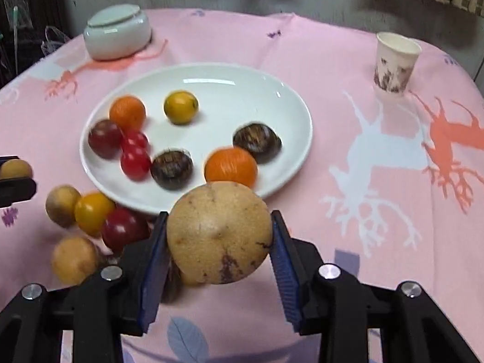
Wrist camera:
<question>Suppose the image is mirrored so that its top and bottom trade places. Is the pink cloth seen at (405, 188) then on the right or left side?</question>
<answer>Right</answer>
<question>Looking at a see-through print of this image from the printed side, is the tan round fruit seen at (219, 226) to the right or left of the red tomato seen at (134, 159)?</question>
<answer>Right</answer>
<question>Rotate the picture 90 degrees clockwise: which edge, bottom or top, is the pink cloth seen at (405, 188) now closer to?</question>
<answer>Bottom</answer>
<question>If the red tomato seen at (134, 159) gets towed away from the middle of the image, which side goes last, right or left?</question>
<answer>Right</answer>
